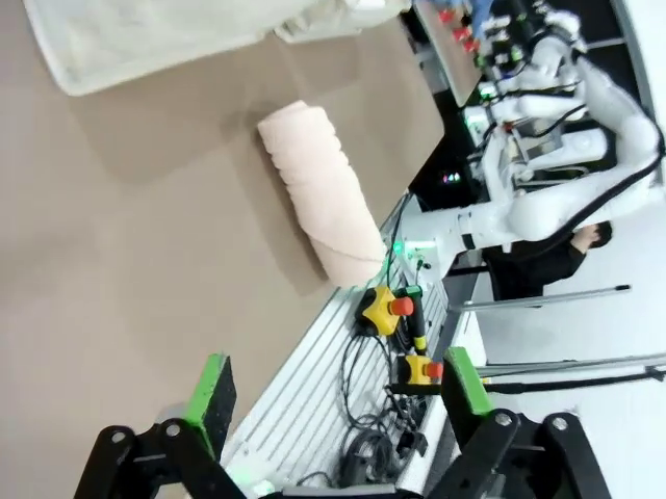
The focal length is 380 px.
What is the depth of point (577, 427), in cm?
8.2
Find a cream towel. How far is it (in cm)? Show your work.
Location: (323, 192)
Edges: (286, 107), (365, 282)
Span in the image = √((365 - 286)² + (282 - 107)²) = 192 px
Physical span ≈ 21.2 cm
Distance from the camera = focal length × physical span / span in the image = 380 × 21.2 / 192 = 42.0 cm
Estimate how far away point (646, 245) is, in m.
2.47
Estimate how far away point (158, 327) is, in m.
0.28
